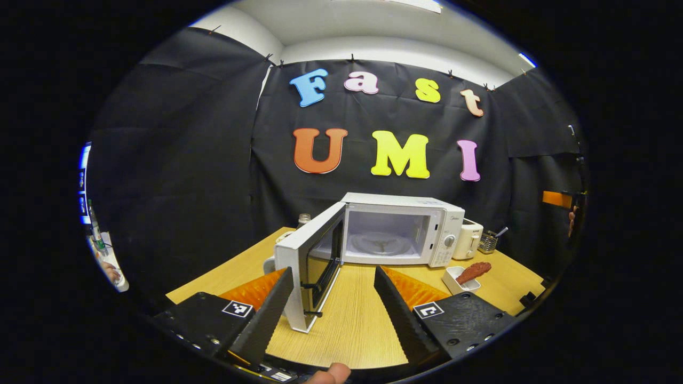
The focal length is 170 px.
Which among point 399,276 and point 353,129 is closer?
point 399,276

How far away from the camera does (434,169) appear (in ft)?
2.838

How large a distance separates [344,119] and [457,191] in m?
0.809

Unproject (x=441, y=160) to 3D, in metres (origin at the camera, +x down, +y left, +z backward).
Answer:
(-0.227, -0.597, -0.846)

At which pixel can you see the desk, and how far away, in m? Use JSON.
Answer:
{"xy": [357, 320], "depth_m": 0.255}

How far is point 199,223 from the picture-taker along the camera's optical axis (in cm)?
60.4

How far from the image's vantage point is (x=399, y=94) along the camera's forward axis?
853 millimetres

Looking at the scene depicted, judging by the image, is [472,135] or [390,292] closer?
[390,292]

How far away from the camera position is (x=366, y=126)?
88.9cm

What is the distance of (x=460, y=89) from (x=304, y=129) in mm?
1178

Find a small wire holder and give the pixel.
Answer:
(488, 242)

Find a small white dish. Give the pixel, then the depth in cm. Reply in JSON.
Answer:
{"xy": [453, 280], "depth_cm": 32.6}

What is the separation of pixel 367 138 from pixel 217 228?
975 mm

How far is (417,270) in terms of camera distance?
0.454 m

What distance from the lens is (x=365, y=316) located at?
0.878 feet

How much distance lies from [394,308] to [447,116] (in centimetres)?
117.9

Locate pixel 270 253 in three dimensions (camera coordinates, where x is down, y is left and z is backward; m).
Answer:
(0.237, 0.241, -0.538)

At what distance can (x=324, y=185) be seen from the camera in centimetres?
90.7

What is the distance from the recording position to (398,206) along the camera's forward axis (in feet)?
1.495
